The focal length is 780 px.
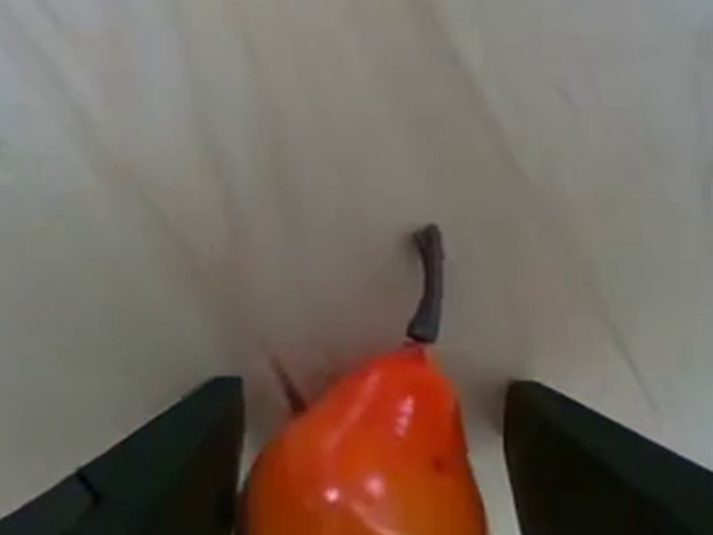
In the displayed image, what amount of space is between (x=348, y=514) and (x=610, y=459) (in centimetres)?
2.8

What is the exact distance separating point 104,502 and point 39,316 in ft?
0.136

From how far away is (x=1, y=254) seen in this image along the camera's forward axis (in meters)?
0.097

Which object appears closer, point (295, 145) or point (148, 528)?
point (148, 528)

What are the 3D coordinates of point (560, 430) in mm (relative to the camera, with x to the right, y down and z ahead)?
(23, 18, 90)

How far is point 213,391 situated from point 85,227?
26 mm

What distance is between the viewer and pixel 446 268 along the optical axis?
101 mm

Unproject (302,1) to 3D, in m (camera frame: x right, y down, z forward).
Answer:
(-0.007, -0.031, 0.091)

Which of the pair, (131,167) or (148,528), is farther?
(131,167)

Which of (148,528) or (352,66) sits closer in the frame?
(148,528)

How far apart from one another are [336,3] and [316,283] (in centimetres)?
3.4

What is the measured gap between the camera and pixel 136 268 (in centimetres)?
9.9

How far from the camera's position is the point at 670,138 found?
0.322ft

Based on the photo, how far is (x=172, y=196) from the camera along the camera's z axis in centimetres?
9.6

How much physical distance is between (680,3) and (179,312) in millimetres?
71

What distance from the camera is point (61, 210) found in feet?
0.315

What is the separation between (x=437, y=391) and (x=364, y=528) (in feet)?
0.062

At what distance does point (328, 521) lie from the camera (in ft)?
0.281

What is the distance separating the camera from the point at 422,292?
102 mm

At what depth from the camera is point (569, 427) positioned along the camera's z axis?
0.090 metres

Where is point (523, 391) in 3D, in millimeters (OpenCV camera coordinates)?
(21, 16, 103)
